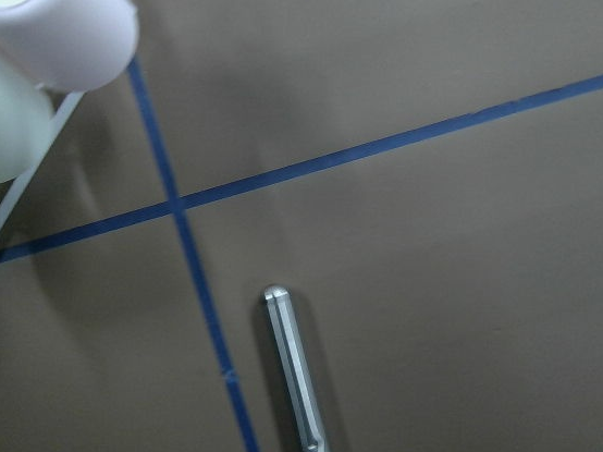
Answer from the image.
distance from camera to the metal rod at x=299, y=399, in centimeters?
36.5 centimeters.

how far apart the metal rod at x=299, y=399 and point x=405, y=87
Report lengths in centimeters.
Just about 24.2 centimeters.

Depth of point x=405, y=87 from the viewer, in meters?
Estimated at 0.379 meters.

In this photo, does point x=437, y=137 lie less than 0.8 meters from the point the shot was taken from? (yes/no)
Yes.

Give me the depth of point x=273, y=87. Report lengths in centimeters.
It's about 38.0 centimeters away.

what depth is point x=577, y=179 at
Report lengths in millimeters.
I'd say 379 millimeters.

